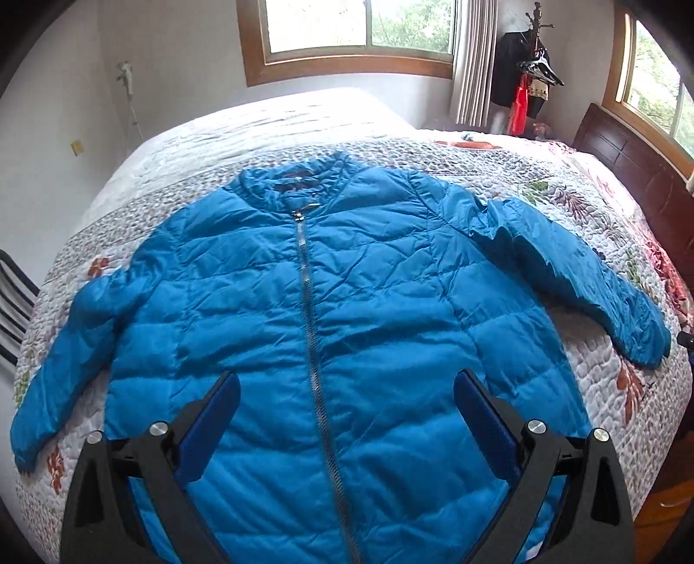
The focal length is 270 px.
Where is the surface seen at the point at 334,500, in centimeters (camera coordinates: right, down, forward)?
(-0.8, 13.1, 13.4)

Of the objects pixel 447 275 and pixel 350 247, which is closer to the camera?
pixel 447 275

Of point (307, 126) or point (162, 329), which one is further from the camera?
point (307, 126)

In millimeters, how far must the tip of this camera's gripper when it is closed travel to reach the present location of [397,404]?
67

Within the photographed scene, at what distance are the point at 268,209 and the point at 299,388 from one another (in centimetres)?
23.5

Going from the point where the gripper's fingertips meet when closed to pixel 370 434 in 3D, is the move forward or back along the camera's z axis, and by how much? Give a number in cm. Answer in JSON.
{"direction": "forward", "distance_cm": 2.8}

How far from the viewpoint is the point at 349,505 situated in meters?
0.131

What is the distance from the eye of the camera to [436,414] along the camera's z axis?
16.3 cm

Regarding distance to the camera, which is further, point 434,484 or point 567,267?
point 567,267

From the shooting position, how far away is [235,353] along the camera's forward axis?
201 millimetres

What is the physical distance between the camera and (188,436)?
64 mm

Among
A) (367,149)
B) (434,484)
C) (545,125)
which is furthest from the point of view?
(545,125)

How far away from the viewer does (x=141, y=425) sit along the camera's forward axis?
6.22 inches

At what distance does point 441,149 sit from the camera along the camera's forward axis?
1.525 ft

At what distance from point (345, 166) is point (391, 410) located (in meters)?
0.336

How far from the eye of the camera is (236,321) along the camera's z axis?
221 millimetres

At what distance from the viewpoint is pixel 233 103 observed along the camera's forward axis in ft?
4.185

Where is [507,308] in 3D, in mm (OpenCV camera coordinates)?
(151, 13, 217)

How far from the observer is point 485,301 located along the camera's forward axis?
8.71 inches

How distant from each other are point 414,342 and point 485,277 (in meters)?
0.109

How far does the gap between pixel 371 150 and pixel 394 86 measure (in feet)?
5.113

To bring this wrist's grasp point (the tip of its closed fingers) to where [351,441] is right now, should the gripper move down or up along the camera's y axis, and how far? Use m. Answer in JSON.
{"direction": "down", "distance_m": 0.062}

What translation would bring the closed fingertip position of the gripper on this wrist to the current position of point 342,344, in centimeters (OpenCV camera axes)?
(-0.3, 0.4, 7.5)

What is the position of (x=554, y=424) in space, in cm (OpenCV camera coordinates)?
(16.4, 10.2, 14.4)

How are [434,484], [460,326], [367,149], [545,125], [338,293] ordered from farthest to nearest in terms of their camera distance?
[545,125]
[367,149]
[338,293]
[460,326]
[434,484]

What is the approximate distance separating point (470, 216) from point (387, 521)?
32.5cm

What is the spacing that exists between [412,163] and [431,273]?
26.6 cm
